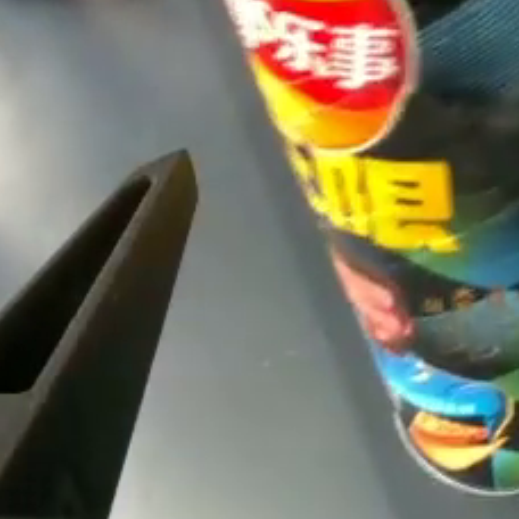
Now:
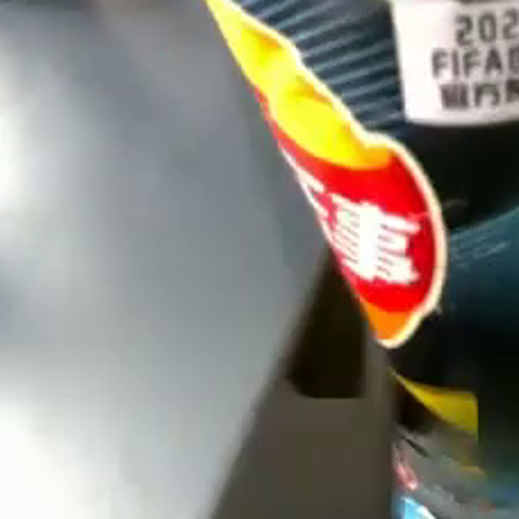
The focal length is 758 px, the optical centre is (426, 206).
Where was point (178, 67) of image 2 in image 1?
[165, 51]
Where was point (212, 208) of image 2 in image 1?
[204, 174]
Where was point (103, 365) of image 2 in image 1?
hidden
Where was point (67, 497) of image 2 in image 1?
hidden
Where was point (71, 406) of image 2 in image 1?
hidden
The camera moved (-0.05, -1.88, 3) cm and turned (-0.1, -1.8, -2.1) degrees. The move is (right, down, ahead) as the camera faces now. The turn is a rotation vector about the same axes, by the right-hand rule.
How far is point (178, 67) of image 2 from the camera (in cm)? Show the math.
Same point in image 1: (165, 51)
Lens distortion: small
With the camera's turn undone = (165, 51) rotated by (0.1, 1.8, 2.1) degrees = (197, 42)
Parallax in y = 42 - 67 = -25 px
Pixels from centre = 42 - 206 = -164 px
Depth = (focal length * move down - pixels from centre * move ahead) / parallax = (758 * (-1.88) - (-164) * 3) / (-25) = (-1425.04 - (-492)) / (-25) = -933.04 / (-25) = 37.3 cm
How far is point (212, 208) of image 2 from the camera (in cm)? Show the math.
Same point in image 1: (204, 174)
Lens distortion: small
With the camera's turn undone = (204, 174) rotated by (0.1, 1.8, 2.1) degrees = (231, 165)
Parallax in y = 165 - 208 = -43 px
Pixels from centre = 165 - 206 = -41 px
Depth = (focal length * move down - pixels from centre * move ahead) / parallax = (758 * (-1.88) - (-41) * 3) / (-43) = (-1425.04 - (-123)) / (-43) = -1302.04 / (-43) = 30.3 cm
